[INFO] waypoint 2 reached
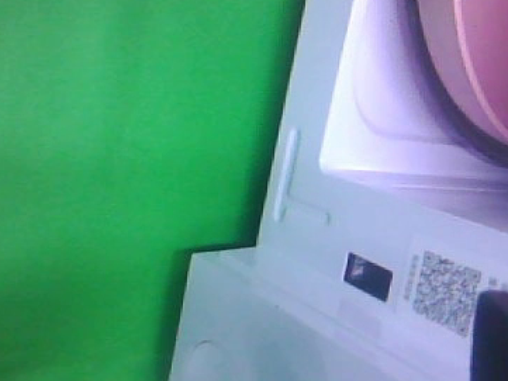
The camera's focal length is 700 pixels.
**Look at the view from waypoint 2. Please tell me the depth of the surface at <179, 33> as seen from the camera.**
10.6 in

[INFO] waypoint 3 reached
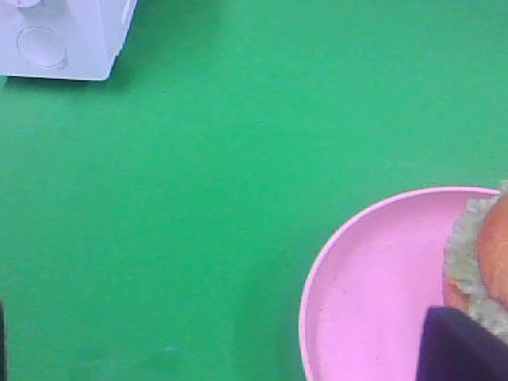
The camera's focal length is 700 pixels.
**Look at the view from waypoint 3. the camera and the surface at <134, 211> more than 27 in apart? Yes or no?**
no

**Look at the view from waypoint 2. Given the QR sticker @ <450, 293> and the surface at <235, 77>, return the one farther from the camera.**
the surface at <235, 77>

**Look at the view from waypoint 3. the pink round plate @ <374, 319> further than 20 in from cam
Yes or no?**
no

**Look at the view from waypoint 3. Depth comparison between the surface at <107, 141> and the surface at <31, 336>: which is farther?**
the surface at <107, 141>

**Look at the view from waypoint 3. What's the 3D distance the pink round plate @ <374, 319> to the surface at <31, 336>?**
7.6 in

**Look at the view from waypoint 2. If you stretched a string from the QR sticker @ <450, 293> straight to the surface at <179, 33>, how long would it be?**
5.6 in

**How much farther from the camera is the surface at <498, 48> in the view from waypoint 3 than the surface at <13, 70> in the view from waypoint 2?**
13.7 in

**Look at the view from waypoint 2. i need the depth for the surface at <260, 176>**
12.4 in

